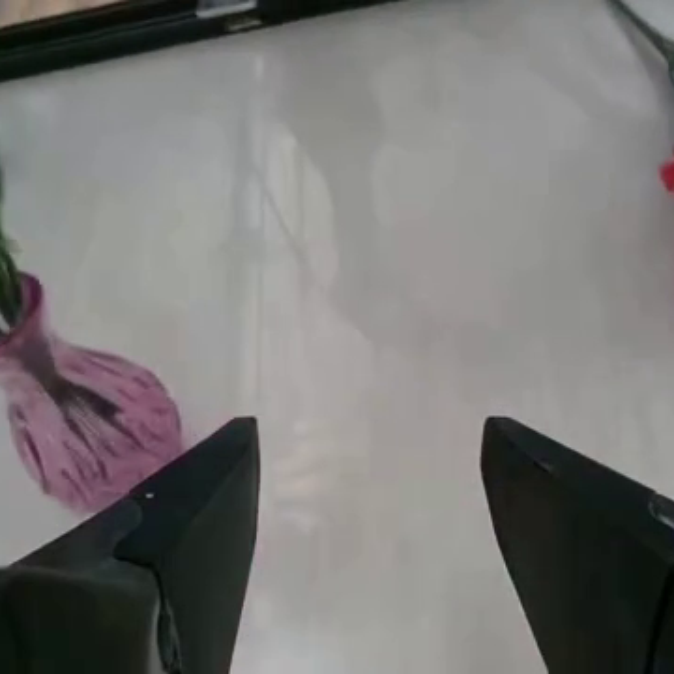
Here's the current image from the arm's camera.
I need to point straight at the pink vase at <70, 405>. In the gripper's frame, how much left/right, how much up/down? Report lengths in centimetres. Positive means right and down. [-9.5, 3.6]
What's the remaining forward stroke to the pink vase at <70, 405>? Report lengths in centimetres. 9.2
